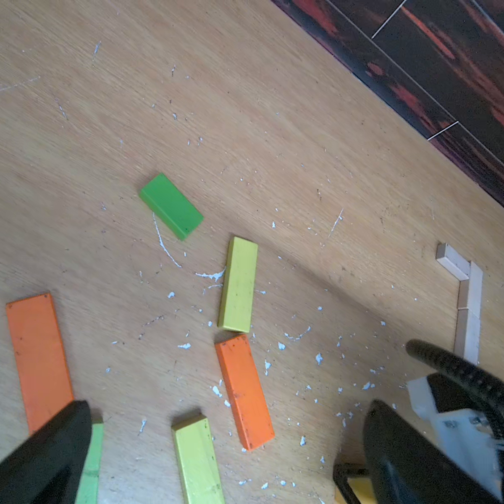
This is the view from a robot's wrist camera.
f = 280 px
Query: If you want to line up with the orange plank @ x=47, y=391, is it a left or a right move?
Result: Left, as far as I can tell.
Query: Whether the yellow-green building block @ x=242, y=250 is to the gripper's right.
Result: Yep
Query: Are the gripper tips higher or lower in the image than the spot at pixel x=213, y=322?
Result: In the image, the gripper tips appear lower than the spot at pixel x=213, y=322.
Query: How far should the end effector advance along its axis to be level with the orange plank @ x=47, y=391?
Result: About 7.5 centimeters.
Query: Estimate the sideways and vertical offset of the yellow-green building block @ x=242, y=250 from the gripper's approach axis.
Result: The gripper should go 2.4 centimeters right and 4.1 centimeters down.
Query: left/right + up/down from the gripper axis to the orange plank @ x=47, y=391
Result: Aligning the claw with the orange plank @ x=47, y=391 in the gripper's own frame takes 12.2 centimeters left and 8.2 centimeters down.
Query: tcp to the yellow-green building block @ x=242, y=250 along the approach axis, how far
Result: Roughly 20.1 centimeters ahead of the tips.
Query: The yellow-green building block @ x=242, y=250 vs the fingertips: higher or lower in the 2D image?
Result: The yellow-green building block @ x=242, y=250 is higher in the 2D image.
